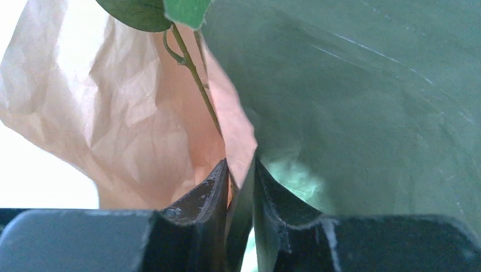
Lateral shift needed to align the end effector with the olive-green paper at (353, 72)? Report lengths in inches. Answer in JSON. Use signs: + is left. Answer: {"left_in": -2.4}
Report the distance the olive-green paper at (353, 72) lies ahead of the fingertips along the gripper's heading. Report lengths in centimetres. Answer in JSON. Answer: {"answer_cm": 2.9}
